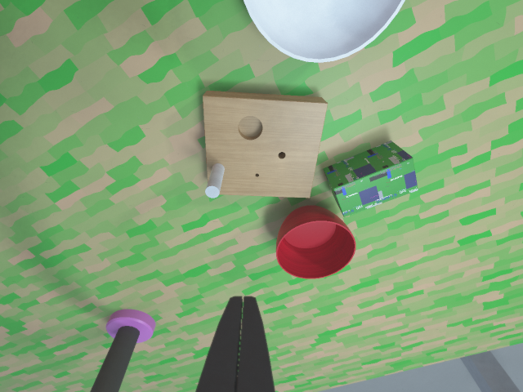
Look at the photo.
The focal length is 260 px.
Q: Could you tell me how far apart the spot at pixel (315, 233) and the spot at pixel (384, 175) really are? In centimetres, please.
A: 14.7
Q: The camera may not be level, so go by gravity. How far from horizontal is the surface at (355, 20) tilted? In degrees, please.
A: 40
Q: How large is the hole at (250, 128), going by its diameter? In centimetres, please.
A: 2.7
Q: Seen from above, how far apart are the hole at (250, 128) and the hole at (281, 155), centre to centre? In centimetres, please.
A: 4.9
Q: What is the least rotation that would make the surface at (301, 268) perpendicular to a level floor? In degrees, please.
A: 8
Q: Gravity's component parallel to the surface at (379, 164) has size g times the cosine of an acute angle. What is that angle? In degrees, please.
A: 0
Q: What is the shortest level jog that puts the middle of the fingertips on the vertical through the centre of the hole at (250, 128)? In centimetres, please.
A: 1.9
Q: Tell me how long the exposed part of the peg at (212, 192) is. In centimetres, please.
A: 5.4
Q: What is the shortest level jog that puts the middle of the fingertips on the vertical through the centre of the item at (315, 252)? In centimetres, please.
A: 17.1
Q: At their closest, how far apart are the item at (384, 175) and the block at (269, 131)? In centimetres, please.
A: 1.9
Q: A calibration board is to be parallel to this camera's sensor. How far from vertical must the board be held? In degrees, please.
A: 58
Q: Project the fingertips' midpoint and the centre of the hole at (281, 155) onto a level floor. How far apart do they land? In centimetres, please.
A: 4.1
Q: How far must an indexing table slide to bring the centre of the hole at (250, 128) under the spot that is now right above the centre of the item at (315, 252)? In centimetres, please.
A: 18.7
